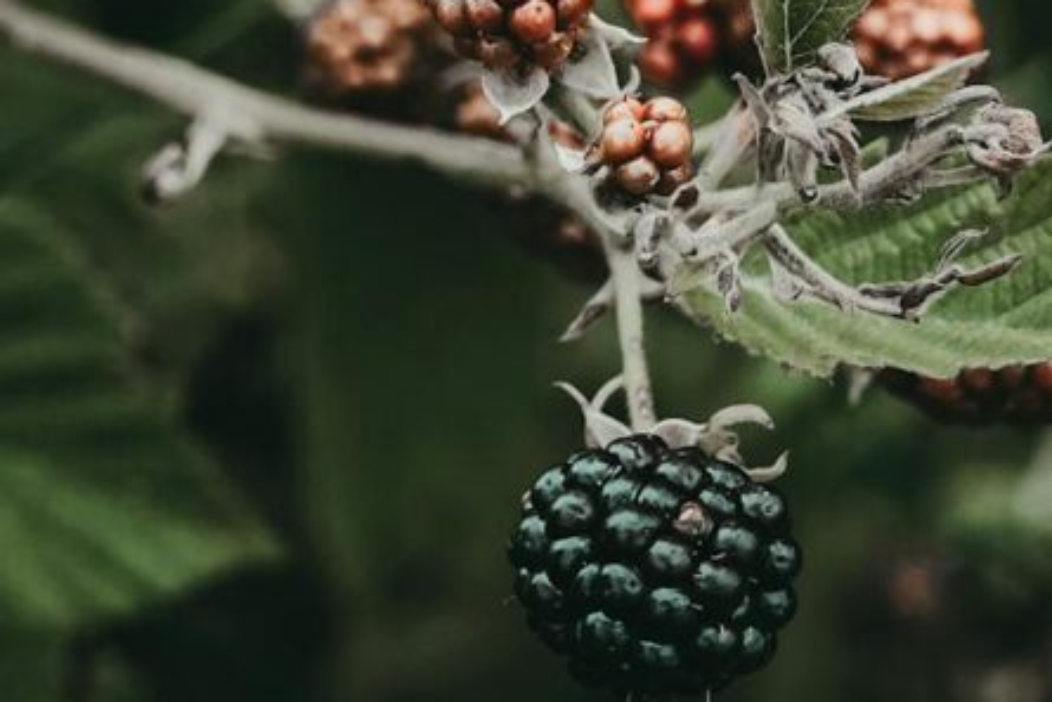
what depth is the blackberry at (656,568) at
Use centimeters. 23.4 cm
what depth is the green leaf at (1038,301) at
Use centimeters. 23.5 cm
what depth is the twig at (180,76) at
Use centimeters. 27.3 cm
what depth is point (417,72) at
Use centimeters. 26.7 cm
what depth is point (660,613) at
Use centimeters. 23.4 cm
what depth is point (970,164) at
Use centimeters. 23.9 cm
